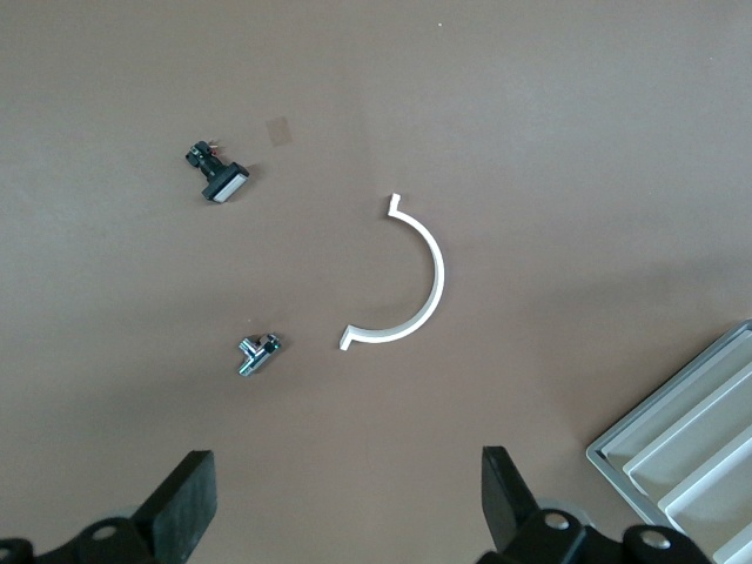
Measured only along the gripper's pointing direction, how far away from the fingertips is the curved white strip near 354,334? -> 15 inches.
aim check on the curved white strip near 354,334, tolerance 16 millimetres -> No.
